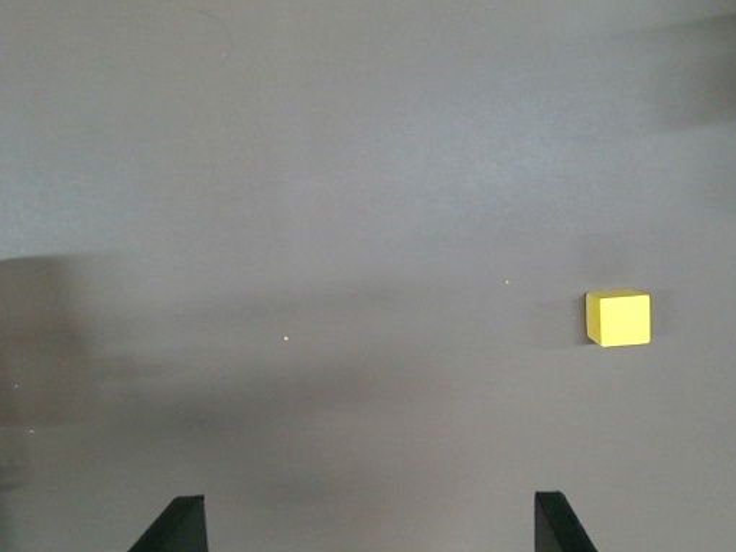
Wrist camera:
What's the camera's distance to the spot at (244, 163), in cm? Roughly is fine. 60 centimeters
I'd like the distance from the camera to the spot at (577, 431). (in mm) 599 millimeters
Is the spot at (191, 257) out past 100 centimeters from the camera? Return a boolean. false
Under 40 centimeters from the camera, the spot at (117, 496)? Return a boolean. false
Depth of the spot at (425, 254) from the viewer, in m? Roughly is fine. 0.59 meters
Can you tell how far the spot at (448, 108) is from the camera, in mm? 575 millimeters
